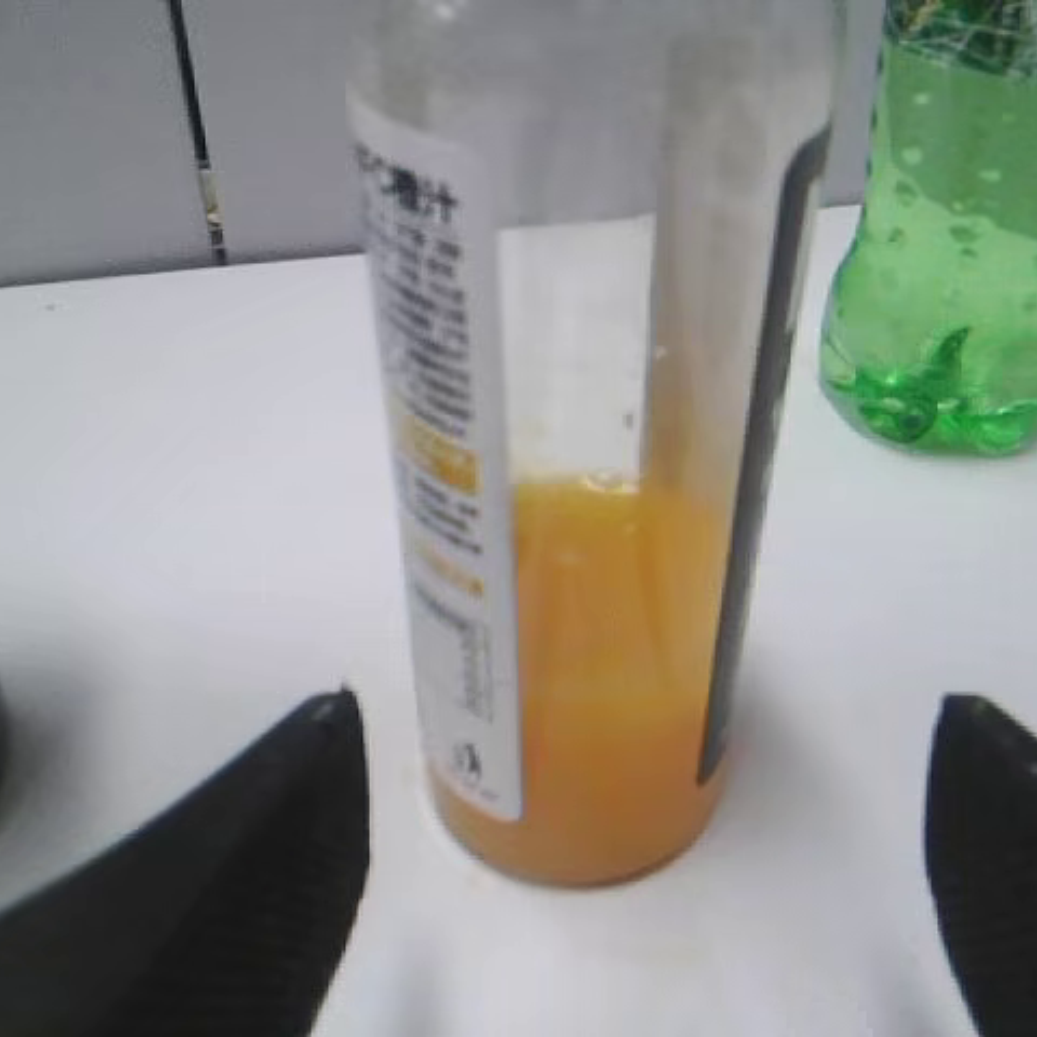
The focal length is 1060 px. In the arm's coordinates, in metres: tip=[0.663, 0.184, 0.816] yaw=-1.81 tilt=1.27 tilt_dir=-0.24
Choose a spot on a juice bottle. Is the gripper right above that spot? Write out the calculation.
Juice bottle: at (605, 497)
Going straight down, the gripper lands at: (644, 999)
Gap right in the image ≈ -0.005 m
Gap up in the image ≈ 0.020 m
Image right, in the arm's axes = (cos(yaw), sin(yaw)) = (cos(-1.81), sin(-1.81)) = (-0.237, -0.972)
Image up, in the arm's axes = (-sin(yaw), cos(yaw)) = (0.972, -0.237)
Move = gap right · image right + gap up · image up = -0.005 · (-0.237, -0.972) + 0.020 · (0.972, -0.237) = (0.021, 0.000) m
Target = tip + move = (0.663, 0.184) + (0.021, 0.000) = (0.684, 0.184) m
Distance to move = √(0.021² + 0.000²) = 0.021 m
Lined up (within 0.02 m)? 0.021 ≥ 0.02, so no
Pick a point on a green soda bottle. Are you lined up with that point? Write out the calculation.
Green soda bottle: at (1014, 102)
Going straight down, the gripper lands at: (644, 999)
Gap right in the image ≈ 0.073 m
Gap up in the image ≈ 0.140 m
Image right, in the arm's axes = (cos(yaw), sin(yaw)) = (cos(-1.81), sin(-1.81)) = (-0.237, -0.972)
Image up, in the arm's axes = (-sin(yaw), cos(yaw)) = (0.972, -0.237)
Move = gap right · image right + gap up · image up = 0.073 · (-0.237, -0.972) + 0.140 · (0.972, -0.237) = (0.119, -0.104) m
Target = tip + move = (0.663, 0.184) + (0.119, -0.104) = (0.782, 0.080) m
Distance to move = √(0.119² + (-0.104)²) = 0.158 m
Lined up (within 0.02 m)? 0.158 ≥ 0.02, so no
